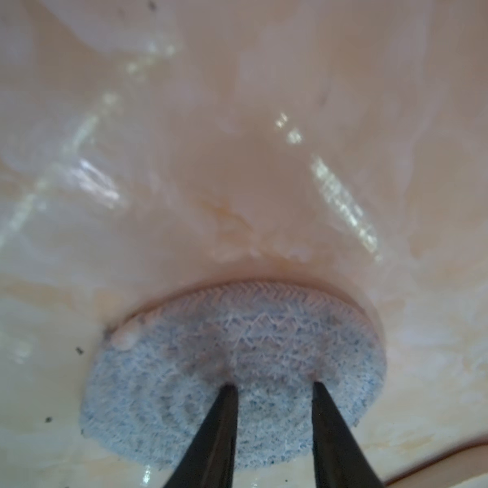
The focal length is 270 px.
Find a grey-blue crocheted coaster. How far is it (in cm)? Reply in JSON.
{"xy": [248, 330], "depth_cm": 8.1}
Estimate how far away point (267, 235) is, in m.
0.070
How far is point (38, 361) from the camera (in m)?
0.082
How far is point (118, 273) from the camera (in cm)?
6.9
